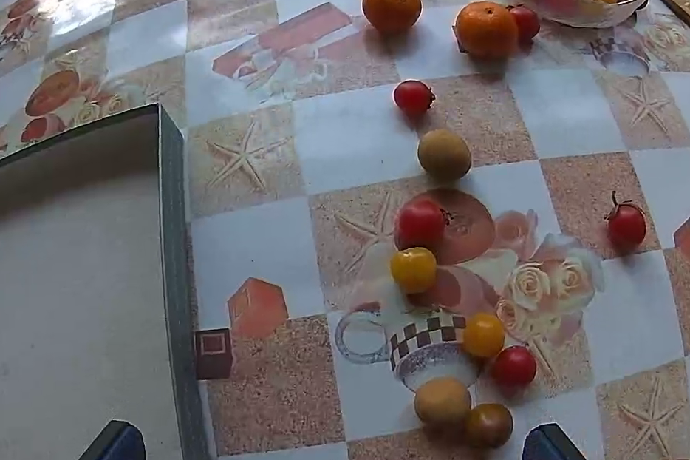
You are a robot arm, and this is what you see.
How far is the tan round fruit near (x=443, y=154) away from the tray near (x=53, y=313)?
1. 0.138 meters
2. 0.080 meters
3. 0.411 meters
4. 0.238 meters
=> 4.
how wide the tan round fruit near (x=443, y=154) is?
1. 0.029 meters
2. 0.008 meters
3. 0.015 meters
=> 1.
